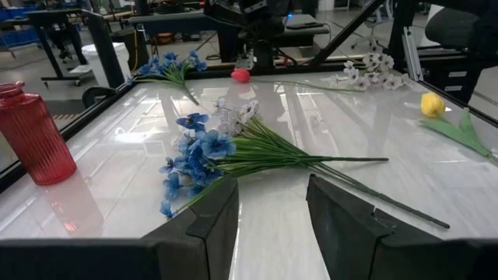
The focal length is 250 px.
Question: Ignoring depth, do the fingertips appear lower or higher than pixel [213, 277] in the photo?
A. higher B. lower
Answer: A

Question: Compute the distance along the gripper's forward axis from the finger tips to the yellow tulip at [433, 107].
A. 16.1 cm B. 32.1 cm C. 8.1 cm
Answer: B

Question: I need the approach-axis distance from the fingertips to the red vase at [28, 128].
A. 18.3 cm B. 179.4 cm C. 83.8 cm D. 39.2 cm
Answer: A

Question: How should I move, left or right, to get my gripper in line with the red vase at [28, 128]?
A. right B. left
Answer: B

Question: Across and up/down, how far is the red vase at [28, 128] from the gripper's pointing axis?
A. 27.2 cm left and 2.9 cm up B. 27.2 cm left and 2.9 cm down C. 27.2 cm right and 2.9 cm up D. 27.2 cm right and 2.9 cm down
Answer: B

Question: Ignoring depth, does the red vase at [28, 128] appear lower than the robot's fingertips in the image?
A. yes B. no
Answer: B

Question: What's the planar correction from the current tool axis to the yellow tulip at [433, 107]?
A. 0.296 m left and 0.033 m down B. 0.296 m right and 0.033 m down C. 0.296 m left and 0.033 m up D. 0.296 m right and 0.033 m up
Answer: B

